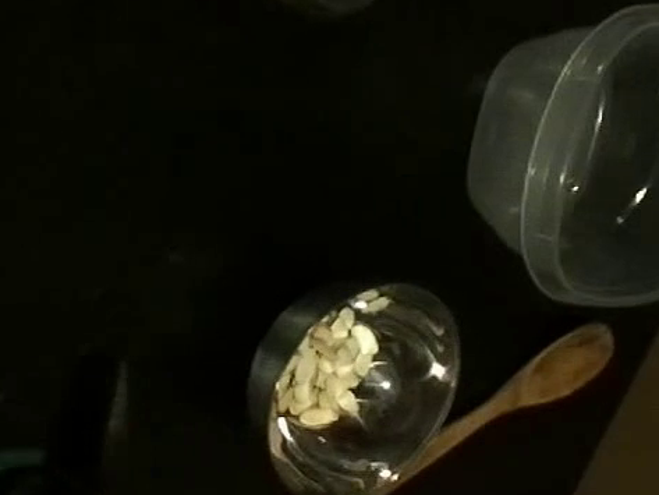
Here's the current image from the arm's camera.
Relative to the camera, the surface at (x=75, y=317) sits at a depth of 45.8 centimetres.
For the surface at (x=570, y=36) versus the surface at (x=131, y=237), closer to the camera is the surface at (x=131, y=237).
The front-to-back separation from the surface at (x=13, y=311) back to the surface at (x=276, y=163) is 6.8 centimetres.
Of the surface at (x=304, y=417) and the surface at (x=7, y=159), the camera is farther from the surface at (x=304, y=417).
